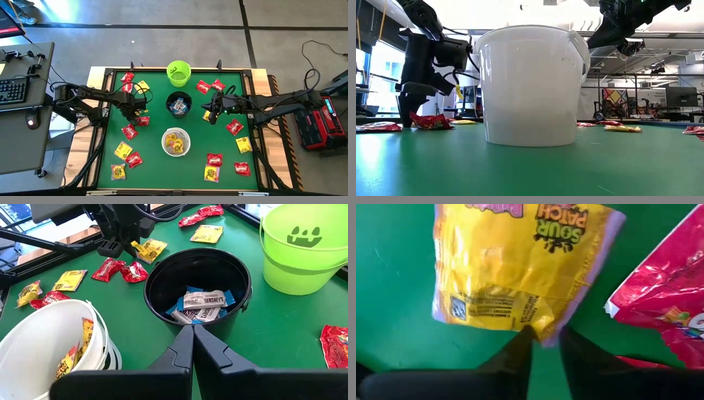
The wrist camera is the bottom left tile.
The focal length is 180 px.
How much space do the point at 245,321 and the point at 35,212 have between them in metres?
0.902

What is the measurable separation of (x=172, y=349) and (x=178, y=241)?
0.486 m

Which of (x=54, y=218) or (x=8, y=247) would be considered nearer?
(x=54, y=218)

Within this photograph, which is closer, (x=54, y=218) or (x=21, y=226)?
(x=54, y=218)

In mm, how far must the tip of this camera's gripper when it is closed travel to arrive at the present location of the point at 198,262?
214

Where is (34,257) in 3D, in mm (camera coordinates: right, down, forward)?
(-504, -155, 613)

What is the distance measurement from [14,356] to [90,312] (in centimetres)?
11.6

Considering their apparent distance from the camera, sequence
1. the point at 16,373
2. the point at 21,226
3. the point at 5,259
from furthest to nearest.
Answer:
the point at 21,226
the point at 5,259
the point at 16,373

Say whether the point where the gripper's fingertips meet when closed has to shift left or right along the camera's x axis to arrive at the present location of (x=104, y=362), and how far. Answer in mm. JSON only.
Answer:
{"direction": "left", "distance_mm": 109}

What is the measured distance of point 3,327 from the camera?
43.4 centimetres

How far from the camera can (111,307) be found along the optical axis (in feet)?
1.328

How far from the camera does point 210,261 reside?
0.965 feet

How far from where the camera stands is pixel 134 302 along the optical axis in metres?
0.403

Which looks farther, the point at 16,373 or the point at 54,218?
the point at 54,218

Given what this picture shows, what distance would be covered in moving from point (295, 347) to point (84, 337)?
327 mm

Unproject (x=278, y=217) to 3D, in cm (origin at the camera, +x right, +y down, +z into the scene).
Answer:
(18.8, -15.9, 32.7)

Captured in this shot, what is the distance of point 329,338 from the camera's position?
0.883 feet

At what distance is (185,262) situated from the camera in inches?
11.96

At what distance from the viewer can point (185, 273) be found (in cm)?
31.6

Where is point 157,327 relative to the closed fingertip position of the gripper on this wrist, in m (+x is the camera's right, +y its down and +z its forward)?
(-0.049, 0.031, 0.238)

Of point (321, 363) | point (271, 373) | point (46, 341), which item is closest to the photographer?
point (271, 373)

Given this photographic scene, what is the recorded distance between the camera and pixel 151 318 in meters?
0.365

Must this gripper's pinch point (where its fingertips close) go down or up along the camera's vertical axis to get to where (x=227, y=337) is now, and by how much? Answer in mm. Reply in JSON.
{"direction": "down", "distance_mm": 41}

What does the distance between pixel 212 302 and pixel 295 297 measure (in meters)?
0.169

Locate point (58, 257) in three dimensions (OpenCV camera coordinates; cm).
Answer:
(-38.7, -14.5, 56.6)

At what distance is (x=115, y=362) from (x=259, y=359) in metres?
0.226

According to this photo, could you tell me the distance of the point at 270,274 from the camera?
13.17 inches
